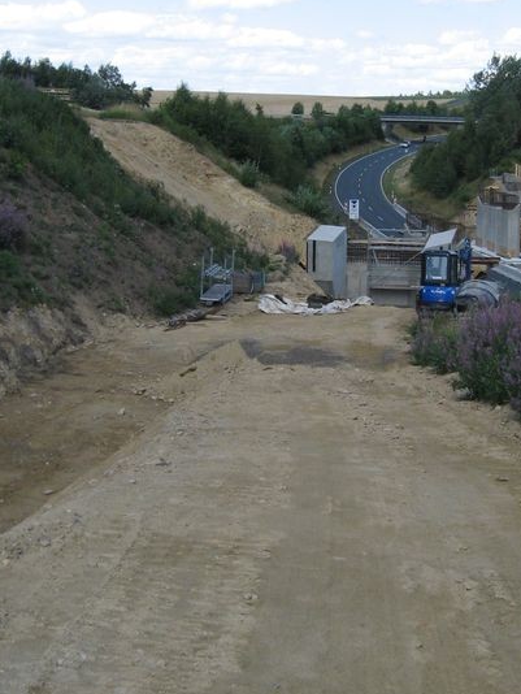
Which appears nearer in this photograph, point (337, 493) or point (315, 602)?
point (315, 602)

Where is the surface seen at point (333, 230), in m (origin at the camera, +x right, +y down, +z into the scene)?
(2.82, -4.51, 41.16)

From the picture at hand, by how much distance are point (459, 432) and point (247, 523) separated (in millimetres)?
4653

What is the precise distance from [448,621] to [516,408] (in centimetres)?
640

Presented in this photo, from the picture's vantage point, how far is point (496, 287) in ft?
96.0

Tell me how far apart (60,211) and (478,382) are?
17.0 meters

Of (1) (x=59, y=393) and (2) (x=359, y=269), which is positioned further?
(2) (x=359, y=269)

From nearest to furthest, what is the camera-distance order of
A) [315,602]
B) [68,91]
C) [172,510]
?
[315,602], [172,510], [68,91]

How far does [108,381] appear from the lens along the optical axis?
19.5 m

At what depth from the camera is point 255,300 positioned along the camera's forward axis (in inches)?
1234

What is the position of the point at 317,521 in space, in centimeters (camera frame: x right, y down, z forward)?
(48, 145, 902)

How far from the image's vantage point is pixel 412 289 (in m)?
38.4

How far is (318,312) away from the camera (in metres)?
30.2

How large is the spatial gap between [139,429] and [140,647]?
979 centimetres

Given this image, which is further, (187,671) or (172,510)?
(172,510)

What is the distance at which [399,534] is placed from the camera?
341 inches

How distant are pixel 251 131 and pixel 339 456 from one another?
4707 cm

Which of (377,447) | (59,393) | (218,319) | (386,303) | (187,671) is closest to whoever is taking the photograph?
(187,671)

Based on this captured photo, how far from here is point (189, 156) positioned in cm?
4869

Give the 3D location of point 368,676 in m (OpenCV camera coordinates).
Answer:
(0.60, 1.81, 5.98)

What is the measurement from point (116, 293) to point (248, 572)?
19.4m

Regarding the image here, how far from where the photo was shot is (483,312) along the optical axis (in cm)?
1530

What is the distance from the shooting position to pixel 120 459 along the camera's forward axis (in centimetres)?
1204
